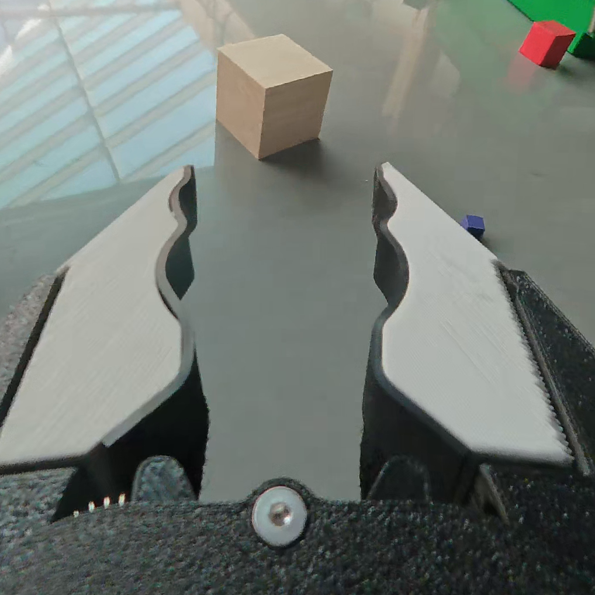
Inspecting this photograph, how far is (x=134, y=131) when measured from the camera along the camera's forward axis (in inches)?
11.05

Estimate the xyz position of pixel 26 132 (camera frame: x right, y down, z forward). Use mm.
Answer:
(-162, -101, 265)

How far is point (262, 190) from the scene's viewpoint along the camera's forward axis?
26.7 centimetres

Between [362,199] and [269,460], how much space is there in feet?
0.512

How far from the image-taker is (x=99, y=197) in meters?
0.246

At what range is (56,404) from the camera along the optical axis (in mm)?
71

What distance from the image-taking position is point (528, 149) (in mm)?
333

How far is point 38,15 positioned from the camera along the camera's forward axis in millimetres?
343

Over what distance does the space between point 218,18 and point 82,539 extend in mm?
432

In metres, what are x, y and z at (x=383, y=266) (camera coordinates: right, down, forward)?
(0.019, -0.009, 0.108)

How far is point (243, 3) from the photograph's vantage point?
40.9cm

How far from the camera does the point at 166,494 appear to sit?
0.204 ft

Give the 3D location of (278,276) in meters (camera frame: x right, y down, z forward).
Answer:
(-0.010, -0.014, 0.235)

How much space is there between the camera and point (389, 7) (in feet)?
1.482
